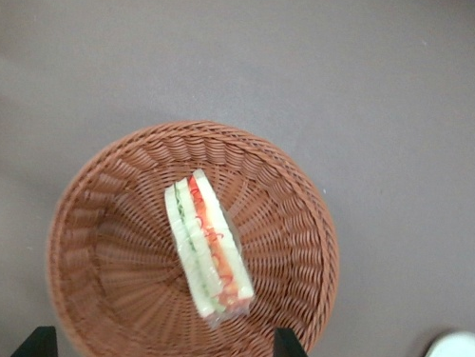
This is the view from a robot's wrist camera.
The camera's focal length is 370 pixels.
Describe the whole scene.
A round, reddish-brown woven basket sits on a plain grey surface, with a wrapped sandwich showing white bread and red and green filling inside it. Two dark gripper tips show at the bottom edge of the photo. Part of a white, rounded object is visible in the lower right corner.
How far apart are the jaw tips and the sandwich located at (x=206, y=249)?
15.6 cm
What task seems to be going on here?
Picking up or placing an item
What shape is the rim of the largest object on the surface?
Its rim is round.
